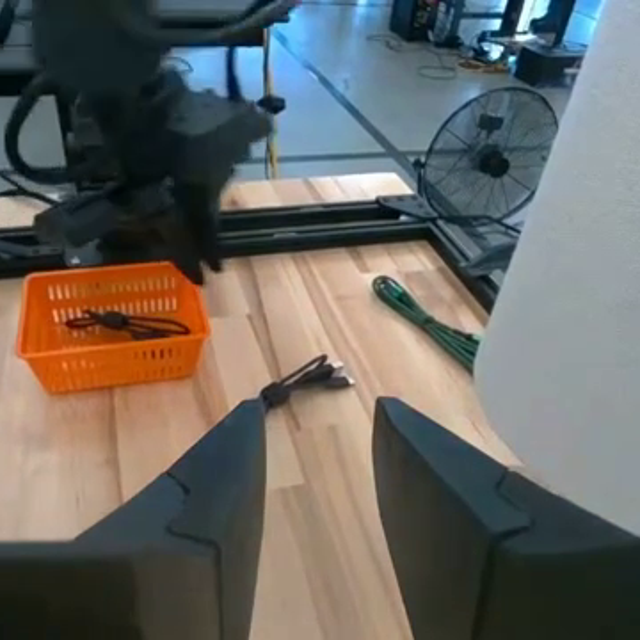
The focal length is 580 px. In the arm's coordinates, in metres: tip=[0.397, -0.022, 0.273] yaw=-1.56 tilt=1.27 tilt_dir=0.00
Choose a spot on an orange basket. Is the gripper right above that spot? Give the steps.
Orange basket: pixel (109, 329)
Going straight down, the gripper lands: below the image
Gap right in the image: about -0.144 m
Gap up in the image: about 0.334 m
Image right, in the arm's axes = (cos(yaw), sin(yaw)) = (cos(-1.56), sin(-1.56)) = (0.011, -1.000)
Image up, in the arm's axes = (-sin(yaw), cos(yaw)) = (1.000, 0.011)
Move = gap right * image right + gap up * image up = -0.144 * (0.011, -1.000) + 0.334 * (1.000, 0.011) = (0.332, 0.148) m
New position = tip + move = (0.397, -0.022) + (0.332, 0.148) = (0.729, 0.126) m
Length of the move = sqrt(0.332^2 + 0.148^2) = 0.363 m
Lined up (within 0.02 m)? 0.363 >= 0.02, so no
